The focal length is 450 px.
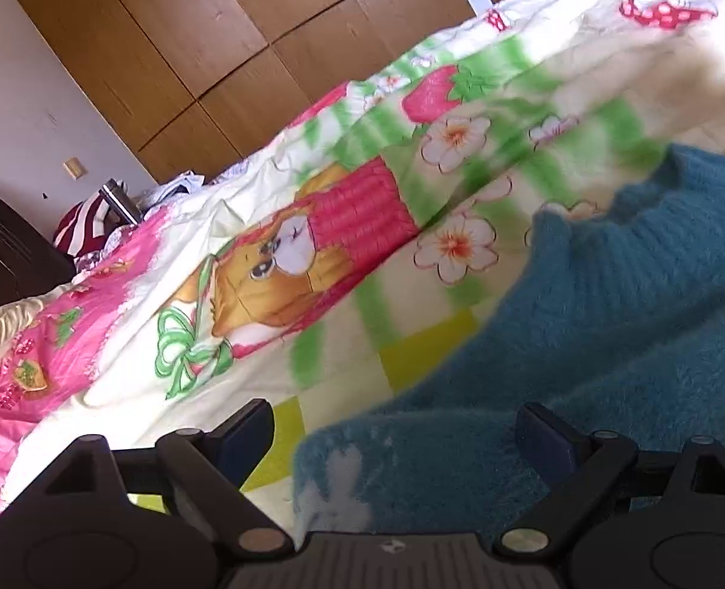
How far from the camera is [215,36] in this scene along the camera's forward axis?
1621 mm

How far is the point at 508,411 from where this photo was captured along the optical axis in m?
0.16

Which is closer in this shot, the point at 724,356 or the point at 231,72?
the point at 724,356

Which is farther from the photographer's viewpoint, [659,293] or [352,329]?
[352,329]

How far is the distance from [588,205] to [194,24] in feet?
6.38

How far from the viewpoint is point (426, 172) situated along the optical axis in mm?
318

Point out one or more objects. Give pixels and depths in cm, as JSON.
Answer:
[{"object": "sweater", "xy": [688, 336], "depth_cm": 12.7}]

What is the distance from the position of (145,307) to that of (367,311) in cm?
43.4

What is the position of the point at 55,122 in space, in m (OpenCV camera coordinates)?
(-1.303, -0.724, 1.456)

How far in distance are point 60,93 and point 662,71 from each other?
2.18m

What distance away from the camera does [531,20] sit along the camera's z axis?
0.49 metres

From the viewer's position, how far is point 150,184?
194.8cm

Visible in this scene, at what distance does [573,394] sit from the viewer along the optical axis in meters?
0.14

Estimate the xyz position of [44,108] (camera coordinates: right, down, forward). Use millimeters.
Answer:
(-1348, -781, 1410)

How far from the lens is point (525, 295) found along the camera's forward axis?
0.19m

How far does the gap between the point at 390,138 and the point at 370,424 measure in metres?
0.37

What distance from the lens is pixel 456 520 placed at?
125 millimetres

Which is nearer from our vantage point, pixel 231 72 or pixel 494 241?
pixel 494 241
